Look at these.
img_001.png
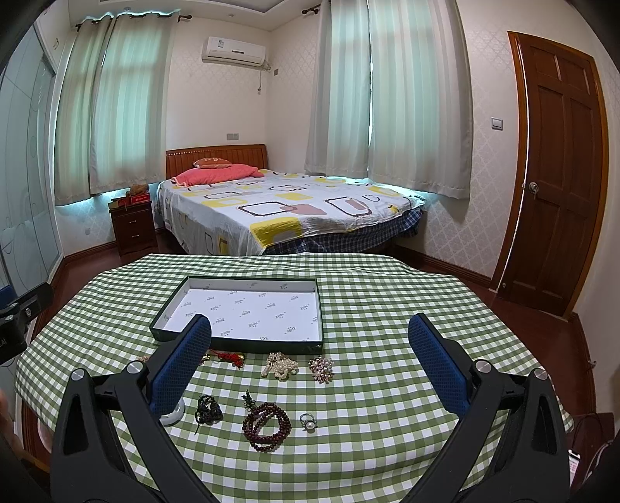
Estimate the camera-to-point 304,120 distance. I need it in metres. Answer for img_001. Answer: About 2.42 m
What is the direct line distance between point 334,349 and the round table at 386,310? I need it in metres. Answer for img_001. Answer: About 0.18 m
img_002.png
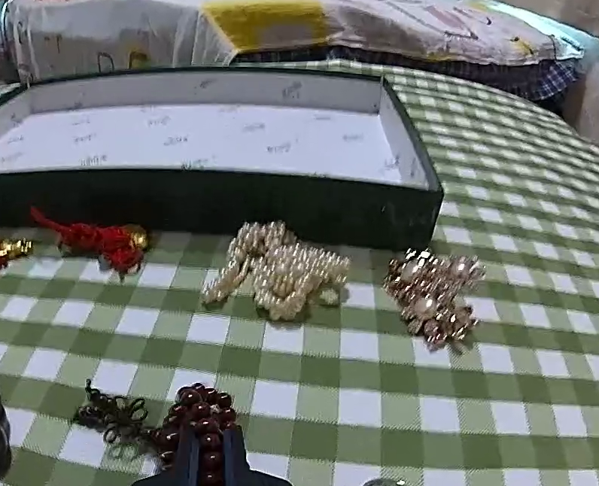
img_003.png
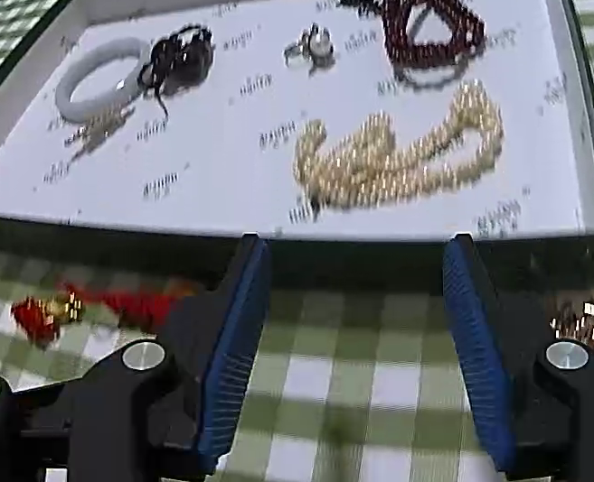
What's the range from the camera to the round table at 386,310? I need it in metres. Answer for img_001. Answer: About 0.51 m
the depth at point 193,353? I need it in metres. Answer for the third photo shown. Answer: About 0.09 m
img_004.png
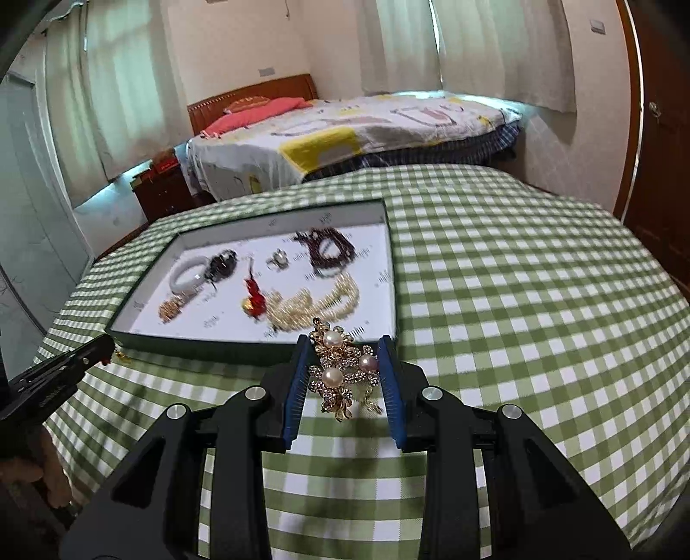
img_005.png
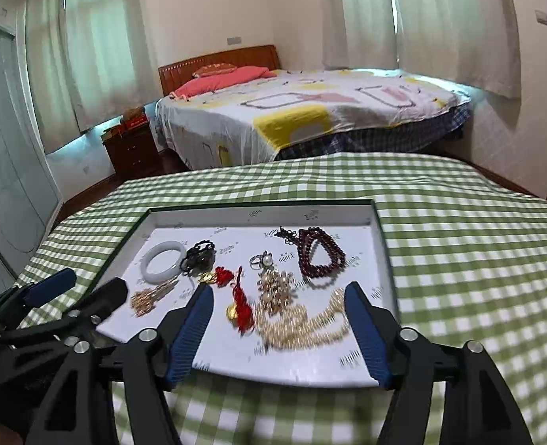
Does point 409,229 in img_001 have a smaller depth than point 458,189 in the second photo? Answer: No
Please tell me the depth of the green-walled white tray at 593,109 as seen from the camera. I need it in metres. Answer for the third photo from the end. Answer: About 0.16 m
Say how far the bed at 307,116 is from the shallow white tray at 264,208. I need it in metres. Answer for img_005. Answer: About 0.38 m
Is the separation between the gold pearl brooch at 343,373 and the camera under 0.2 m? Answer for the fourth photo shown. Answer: Yes
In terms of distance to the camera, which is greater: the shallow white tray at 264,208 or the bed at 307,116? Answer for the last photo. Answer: The bed
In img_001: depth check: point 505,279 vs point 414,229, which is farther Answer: Point 414,229
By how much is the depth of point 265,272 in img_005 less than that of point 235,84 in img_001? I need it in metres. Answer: 2.15 m
